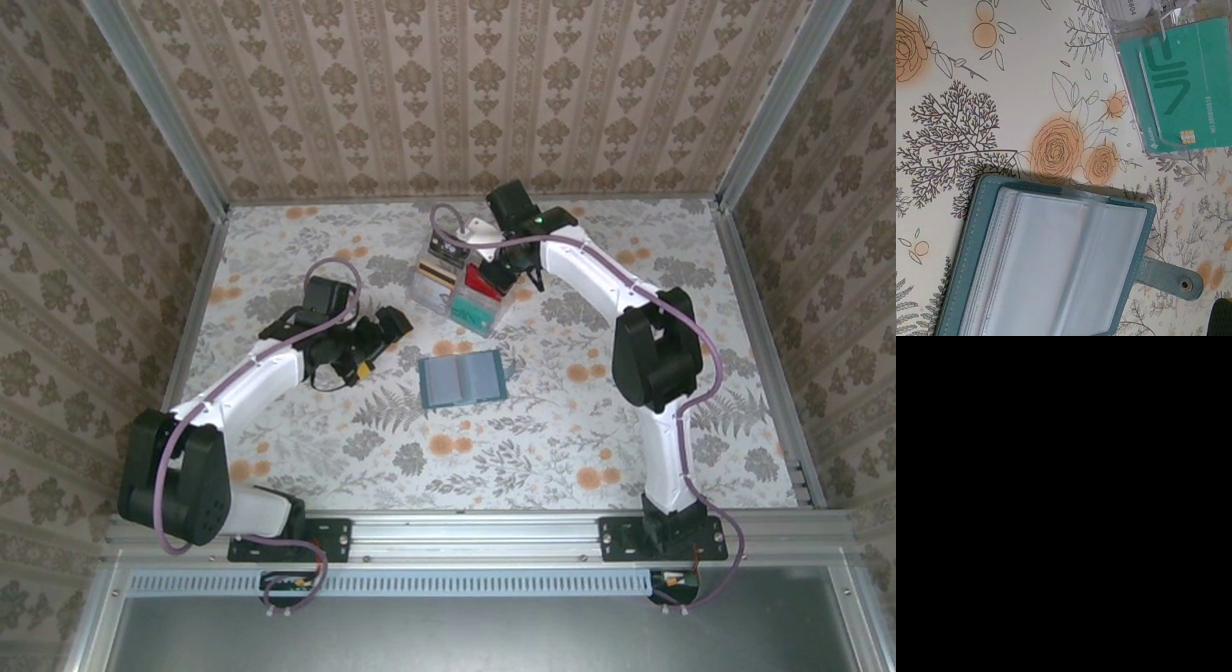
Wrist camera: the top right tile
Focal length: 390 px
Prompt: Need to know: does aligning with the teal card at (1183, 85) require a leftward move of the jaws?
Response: no

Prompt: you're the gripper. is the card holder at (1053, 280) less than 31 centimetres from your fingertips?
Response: yes

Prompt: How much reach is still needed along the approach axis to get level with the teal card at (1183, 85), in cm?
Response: I'd say 15.8 centimetres.

